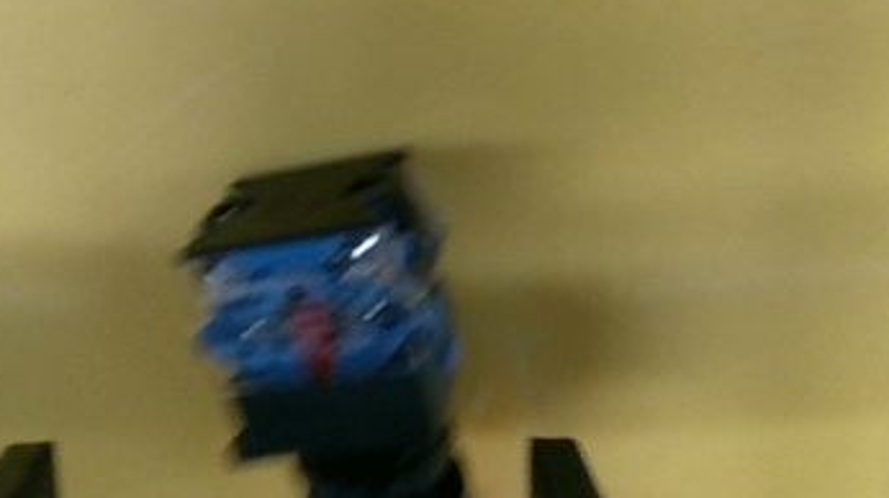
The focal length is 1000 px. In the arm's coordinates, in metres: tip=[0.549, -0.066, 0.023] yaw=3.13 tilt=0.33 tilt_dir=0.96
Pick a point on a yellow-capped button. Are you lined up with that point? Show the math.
Yellow-capped button: pixel (330, 376)
Where the gripper would land: (293, 470)
Error right in the image ~ 0.007 m
Error up in the image ~ 0.022 m
Image right, in the arm's axes = (cos(yaw), sin(yaw)) = (cos(3.13), sin(3.13)) = (-1.000, 0.012)
Image up, in the arm's axes = (-sin(yaw), cos(yaw)) = (-0.012, -1.000)
Move = error right * image right + error up * image up = 0.007 * (-1.000, 0.012) + 0.022 * (-0.012, -1.000) = (-0.007, -0.022) m
Target = tip + move = (0.549, -0.066) + (-0.007, -0.022) = (0.542, -0.088) m
Length of the move = sqrt((-0.007)**2 + (-0.022)**2) = 0.023 m
Lined up (within 0.02 m)? 0.023 >= 0.02, so no
